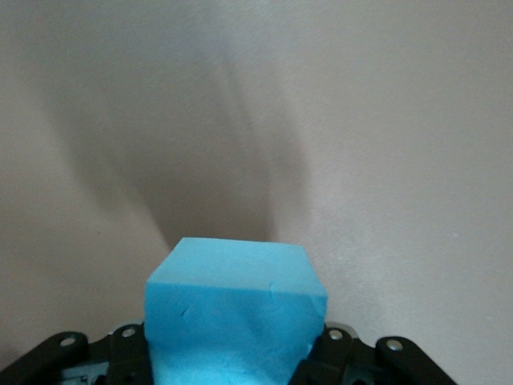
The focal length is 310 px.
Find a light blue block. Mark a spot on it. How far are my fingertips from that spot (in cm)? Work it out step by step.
Where the fingertips would meet: pixel (239, 313), depth ≈ 16.4 cm
Light blue block: pixel (236, 308), depth ≈ 10.3 cm
Ahead = object depth - fingertip depth = 10.3 - 16.4 = -6.1 cm
Right of the fingertips ≈ 0.3 cm
Down from the fingertips ≈ -2.5 cm
Total distance = √(ahead² + right² + down²) = √((-6.1)² + 0.3² + (-2.5)²) = 6.6 cm
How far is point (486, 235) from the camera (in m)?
0.202
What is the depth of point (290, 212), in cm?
20.2
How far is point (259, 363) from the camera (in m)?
0.106
